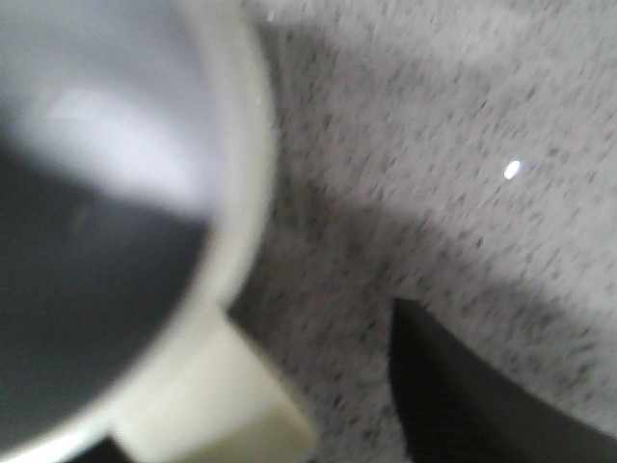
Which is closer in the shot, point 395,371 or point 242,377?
point 242,377

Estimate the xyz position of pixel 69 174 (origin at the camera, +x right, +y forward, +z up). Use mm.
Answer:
(-87, 176, 17)

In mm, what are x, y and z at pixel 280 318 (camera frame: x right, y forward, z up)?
(-8, 146, -30)

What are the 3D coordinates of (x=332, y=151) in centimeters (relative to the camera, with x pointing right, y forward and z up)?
(0.9, 16.4, 2.4)

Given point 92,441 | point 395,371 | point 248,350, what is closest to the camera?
point 92,441

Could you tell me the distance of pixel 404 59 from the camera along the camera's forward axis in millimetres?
176

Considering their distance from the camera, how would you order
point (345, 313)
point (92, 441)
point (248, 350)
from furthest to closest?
point (345, 313), point (248, 350), point (92, 441)

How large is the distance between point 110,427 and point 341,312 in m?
0.088

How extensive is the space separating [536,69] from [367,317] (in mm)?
111

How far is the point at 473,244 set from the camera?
15.2 centimetres

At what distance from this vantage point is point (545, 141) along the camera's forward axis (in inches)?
6.47

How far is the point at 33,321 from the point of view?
0.162m

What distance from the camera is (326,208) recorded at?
0.516 feet

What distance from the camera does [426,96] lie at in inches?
6.72

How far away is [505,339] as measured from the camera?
0.141 metres

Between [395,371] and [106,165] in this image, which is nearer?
[395,371]

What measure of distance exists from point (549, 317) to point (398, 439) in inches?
2.26

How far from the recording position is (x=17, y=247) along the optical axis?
152 mm

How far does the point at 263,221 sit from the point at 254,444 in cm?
8.5

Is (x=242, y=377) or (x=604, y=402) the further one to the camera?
(x=604, y=402)

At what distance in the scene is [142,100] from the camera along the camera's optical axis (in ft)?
0.481

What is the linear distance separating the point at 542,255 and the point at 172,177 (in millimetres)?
123

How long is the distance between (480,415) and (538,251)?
10.1 cm
